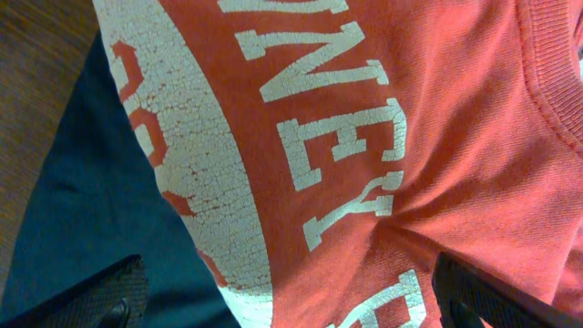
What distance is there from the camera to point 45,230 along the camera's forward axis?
13.1 cm

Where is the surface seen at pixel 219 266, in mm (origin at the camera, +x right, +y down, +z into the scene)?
(-21, 30, 86)

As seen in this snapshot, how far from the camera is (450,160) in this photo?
13.4cm

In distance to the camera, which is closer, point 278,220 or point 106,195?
point 278,220

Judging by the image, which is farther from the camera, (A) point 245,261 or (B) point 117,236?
(B) point 117,236

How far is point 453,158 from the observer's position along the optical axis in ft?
0.441

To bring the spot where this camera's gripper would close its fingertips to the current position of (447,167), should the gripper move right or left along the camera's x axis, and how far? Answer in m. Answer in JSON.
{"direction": "right", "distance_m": 0.072}

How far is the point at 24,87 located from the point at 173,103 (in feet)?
0.387

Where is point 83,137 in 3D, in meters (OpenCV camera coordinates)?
(-0.092, -0.012, 0.128)

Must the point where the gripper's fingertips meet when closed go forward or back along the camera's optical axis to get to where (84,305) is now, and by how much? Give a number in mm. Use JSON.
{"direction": "back", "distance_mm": 28}

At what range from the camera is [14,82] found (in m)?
0.145

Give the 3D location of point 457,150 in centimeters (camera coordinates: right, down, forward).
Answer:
(7.6, -0.7, 13.5)

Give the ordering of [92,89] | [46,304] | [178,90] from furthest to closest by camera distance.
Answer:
[92,89]
[178,90]
[46,304]

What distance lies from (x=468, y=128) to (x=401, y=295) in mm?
82

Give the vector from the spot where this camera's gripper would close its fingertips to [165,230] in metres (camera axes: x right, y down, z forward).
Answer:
(-0.057, -0.004, 0.039)

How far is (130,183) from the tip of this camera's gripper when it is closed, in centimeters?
8.3

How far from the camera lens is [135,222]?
13.2 cm

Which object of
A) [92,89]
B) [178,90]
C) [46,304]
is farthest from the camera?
[92,89]

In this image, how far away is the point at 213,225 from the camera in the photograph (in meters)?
0.085

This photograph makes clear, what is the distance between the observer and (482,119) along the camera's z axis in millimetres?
138

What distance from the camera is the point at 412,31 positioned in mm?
119

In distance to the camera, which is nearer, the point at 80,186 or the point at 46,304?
the point at 46,304

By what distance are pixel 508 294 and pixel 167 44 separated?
0.108 meters

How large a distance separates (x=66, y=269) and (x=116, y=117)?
72 millimetres

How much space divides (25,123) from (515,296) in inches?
7.94

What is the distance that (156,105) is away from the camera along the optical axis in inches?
3.29

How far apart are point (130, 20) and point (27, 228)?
0.110 meters
